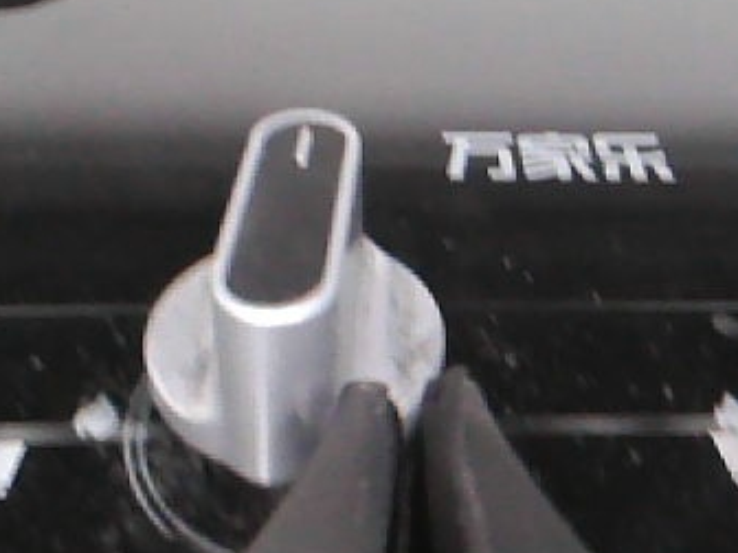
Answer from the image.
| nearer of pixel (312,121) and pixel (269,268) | Pixel (269,268) |
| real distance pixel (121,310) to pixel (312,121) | 55 mm |
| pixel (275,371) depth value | 141 mm |
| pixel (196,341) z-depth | 159 mm |
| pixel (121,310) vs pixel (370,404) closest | Pixel (370,404) |
